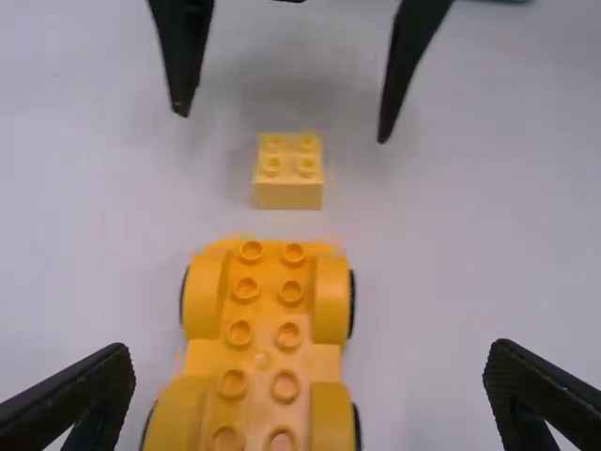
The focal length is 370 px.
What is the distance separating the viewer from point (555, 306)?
159 millimetres

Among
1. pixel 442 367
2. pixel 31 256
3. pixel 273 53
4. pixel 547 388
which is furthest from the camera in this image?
pixel 273 53

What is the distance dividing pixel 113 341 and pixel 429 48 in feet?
0.95

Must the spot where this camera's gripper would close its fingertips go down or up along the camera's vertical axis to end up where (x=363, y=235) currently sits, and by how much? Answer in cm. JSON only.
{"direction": "up", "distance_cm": 3.1}

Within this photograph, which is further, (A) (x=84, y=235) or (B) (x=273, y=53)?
(B) (x=273, y=53)

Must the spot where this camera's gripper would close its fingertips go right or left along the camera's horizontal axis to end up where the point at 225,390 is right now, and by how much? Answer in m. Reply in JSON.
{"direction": "left", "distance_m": 0.026}

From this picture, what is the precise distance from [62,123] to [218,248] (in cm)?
15.0

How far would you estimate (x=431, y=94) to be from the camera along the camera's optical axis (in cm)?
24.9

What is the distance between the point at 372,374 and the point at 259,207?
93 millimetres

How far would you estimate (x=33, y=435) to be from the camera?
6.2 cm

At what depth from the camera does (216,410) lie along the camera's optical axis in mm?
108

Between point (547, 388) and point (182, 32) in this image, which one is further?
point (182, 32)

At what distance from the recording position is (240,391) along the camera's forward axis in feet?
0.36

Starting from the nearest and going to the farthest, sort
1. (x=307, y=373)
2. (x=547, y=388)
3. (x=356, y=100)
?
(x=547, y=388), (x=307, y=373), (x=356, y=100)

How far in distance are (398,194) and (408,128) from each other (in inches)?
2.21

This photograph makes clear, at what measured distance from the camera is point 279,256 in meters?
0.14

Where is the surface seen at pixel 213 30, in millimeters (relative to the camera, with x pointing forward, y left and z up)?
(287, 75, 157)

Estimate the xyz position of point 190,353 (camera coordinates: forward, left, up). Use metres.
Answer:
(0.120, 0.039, -0.041)

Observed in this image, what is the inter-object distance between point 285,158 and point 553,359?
0.14m

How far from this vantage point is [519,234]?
18.1 cm

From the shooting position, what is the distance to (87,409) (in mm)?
76

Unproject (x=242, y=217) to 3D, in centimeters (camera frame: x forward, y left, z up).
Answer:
(18.0, 3.2, 0.6)

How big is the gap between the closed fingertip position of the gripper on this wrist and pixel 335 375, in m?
0.03

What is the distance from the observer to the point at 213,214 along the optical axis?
18.0 centimetres

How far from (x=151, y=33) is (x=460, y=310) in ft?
0.96

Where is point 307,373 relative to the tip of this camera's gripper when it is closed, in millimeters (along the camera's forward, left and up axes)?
(23, 1, -12)

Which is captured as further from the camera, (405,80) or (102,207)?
(102,207)
